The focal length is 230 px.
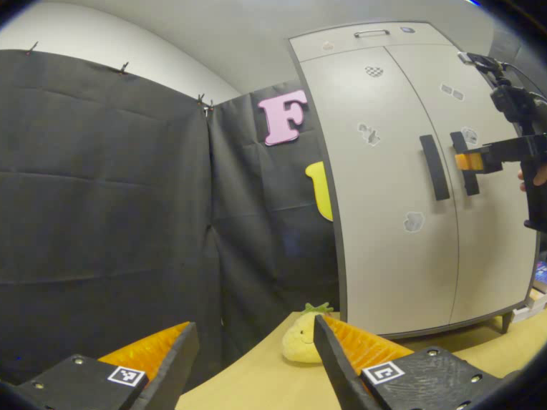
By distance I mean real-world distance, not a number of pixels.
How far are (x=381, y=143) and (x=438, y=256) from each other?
1.013 ft

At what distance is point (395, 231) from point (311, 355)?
47.2 cm

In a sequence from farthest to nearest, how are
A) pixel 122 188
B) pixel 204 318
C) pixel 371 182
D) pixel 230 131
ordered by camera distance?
pixel 230 131, pixel 204 318, pixel 122 188, pixel 371 182

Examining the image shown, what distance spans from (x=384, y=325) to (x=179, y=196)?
961 millimetres

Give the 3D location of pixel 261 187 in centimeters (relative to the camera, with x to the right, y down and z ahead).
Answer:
(-5.8, -9.7, 113.4)

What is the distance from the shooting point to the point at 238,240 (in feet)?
3.749

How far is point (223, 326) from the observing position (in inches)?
45.46

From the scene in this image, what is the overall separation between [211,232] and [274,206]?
1.171 ft

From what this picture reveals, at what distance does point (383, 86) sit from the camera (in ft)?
1.473

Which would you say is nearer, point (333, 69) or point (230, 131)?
point (333, 69)

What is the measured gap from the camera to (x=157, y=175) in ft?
2.876

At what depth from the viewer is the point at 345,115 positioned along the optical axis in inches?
19.44

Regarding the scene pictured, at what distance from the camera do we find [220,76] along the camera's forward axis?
2037 millimetres

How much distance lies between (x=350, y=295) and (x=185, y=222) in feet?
2.556

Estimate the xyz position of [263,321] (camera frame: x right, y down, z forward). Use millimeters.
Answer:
(-40, 726, 1107)

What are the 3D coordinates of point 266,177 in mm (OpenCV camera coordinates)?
(-33, -158, 1129)

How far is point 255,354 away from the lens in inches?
24.18

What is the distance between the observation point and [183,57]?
149.1 cm

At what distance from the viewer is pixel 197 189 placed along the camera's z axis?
1.088 meters

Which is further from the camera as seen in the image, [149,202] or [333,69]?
[149,202]

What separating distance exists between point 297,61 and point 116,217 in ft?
2.755

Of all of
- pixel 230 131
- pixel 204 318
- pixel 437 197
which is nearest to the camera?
pixel 437 197

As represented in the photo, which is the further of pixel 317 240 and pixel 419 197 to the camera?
pixel 317 240
